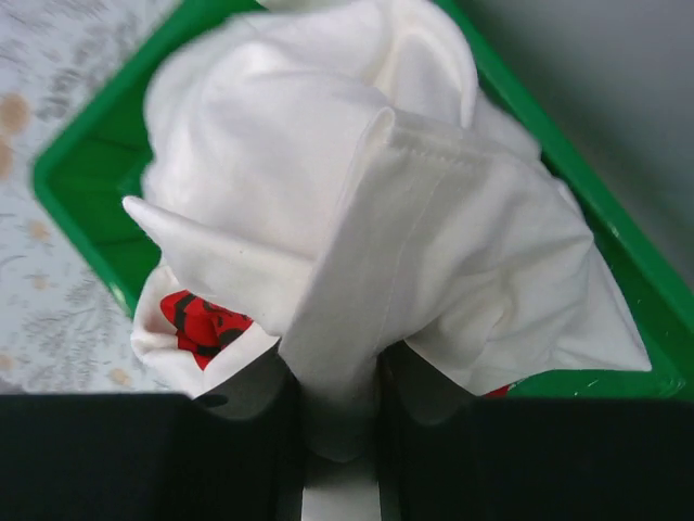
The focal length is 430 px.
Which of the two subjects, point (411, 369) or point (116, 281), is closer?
point (411, 369)

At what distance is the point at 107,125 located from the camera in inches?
10.13

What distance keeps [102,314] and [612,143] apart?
1.211ft

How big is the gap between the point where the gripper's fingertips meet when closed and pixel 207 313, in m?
0.065

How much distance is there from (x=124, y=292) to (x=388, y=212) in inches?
8.38

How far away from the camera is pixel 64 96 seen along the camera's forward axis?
31.2cm

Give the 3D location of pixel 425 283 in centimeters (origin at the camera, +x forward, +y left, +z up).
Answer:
(10.5, -1.9, -0.5)

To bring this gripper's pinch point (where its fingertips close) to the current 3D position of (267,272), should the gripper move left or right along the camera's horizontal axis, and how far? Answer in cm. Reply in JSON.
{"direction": "left", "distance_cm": 2.0}

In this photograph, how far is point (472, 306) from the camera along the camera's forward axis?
0.405ft

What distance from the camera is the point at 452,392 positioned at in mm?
70

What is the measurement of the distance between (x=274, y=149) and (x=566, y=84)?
199mm

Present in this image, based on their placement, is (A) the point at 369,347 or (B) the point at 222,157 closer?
(A) the point at 369,347

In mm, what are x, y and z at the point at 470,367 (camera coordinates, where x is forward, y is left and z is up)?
(131, -38, -31)

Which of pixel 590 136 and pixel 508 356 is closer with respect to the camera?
pixel 508 356

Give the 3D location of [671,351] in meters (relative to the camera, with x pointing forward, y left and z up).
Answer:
(0.248, -0.191, -0.051)

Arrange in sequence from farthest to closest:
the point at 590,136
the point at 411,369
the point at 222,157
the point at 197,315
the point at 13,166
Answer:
the point at 13,166, the point at 590,136, the point at 197,315, the point at 222,157, the point at 411,369

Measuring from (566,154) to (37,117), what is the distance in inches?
14.26

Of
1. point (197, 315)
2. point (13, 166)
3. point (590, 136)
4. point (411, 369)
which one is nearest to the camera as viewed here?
point (411, 369)

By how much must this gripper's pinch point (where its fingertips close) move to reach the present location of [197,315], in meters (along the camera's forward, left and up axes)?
(0.030, 0.062, -0.002)

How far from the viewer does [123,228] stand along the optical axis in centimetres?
28.1

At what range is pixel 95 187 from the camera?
281mm

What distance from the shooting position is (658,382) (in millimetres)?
264

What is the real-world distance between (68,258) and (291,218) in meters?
0.283

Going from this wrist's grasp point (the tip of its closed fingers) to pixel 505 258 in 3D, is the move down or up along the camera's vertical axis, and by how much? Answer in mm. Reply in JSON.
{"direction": "up", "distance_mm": 21}

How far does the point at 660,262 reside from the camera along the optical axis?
7.93 inches

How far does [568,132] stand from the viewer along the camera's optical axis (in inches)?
9.78

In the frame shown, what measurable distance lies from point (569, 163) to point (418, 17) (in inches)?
4.03
